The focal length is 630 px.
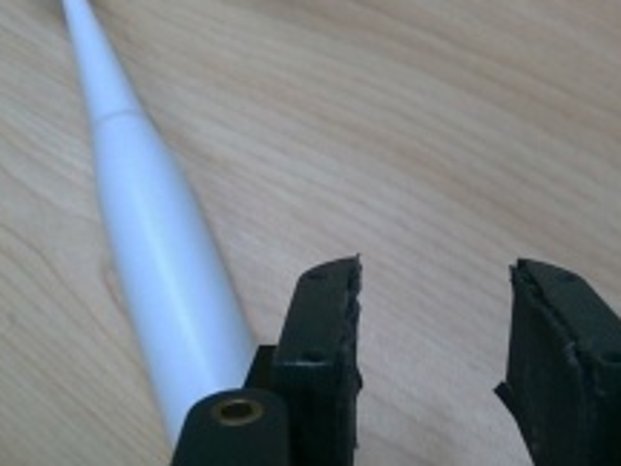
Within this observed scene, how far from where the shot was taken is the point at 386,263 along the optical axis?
6.66 inches

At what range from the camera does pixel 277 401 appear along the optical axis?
7.3 centimetres

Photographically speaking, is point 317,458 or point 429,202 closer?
point 317,458

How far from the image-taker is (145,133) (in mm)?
178

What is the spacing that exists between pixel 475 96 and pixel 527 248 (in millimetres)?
52

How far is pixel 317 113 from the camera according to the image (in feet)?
0.628

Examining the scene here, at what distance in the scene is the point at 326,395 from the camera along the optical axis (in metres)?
0.075

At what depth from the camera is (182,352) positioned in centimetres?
15.0

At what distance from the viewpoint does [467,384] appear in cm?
15.3

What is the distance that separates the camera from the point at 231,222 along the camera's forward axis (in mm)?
178

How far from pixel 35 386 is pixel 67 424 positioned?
0.013m

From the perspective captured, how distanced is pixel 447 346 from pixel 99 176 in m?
0.103

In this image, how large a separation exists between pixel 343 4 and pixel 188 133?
0.223 feet

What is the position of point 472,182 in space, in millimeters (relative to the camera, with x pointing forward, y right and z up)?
(178, 47, 14)

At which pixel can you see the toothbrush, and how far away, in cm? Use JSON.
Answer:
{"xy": [150, 234], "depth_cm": 16.2}

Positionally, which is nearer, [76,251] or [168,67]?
[76,251]

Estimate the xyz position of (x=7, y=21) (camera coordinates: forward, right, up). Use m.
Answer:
(0.214, -0.095, 0.067)

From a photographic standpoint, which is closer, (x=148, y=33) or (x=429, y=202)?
(x=429, y=202)
